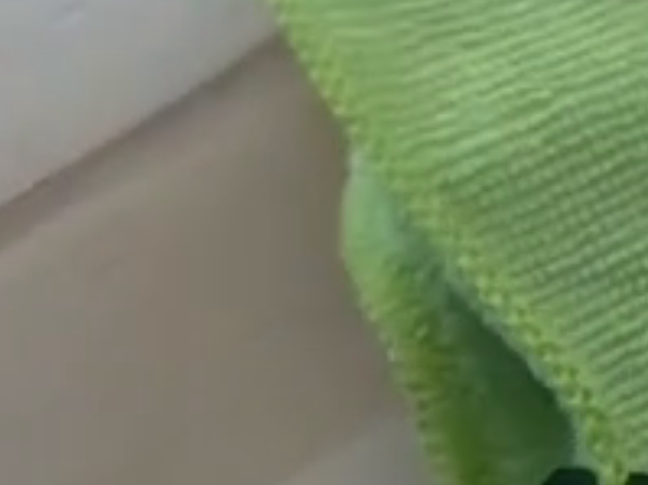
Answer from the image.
Range to the spot at pixel x=105, y=128? I need it in millimetres. Leave out the unit.
Answer:
142
Find the distance between the spot at pixel x=591, y=385 and the spot at pixel x=571, y=11. I need it in millimetres. Leave out the unit.
Answer:
47
The spot at pixel x=591, y=385 and the spot at pixel x=73, y=284: how much farther off is the second one? I need it in millimetres. Leave out the unit.
Answer:
23
